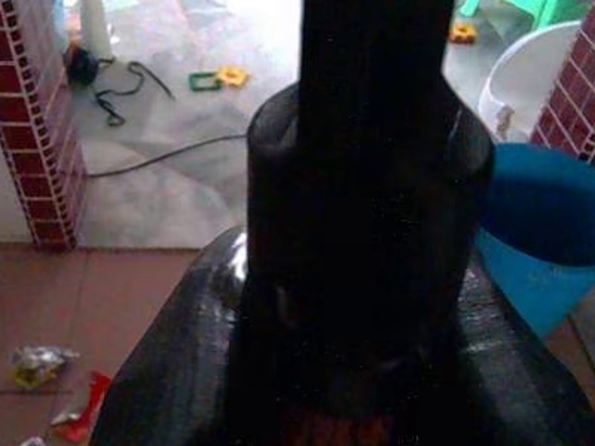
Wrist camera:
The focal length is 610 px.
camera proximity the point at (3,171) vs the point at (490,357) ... the point at (490,357)
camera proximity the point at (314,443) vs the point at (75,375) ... the point at (314,443)
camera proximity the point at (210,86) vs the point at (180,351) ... the point at (180,351)
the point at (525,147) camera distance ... 36.3 in
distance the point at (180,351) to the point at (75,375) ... 34.5 in
